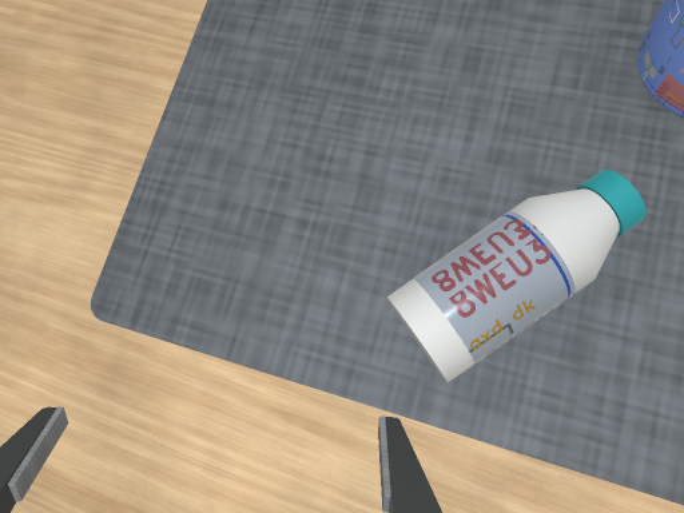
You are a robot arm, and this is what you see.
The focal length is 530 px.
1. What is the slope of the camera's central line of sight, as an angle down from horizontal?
73 deg.
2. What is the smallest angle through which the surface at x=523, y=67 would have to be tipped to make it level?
0 deg.
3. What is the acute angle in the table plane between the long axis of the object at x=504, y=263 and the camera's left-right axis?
34 deg.
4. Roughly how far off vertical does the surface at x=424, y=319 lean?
84 deg.
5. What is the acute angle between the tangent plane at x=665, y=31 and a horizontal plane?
90 deg.
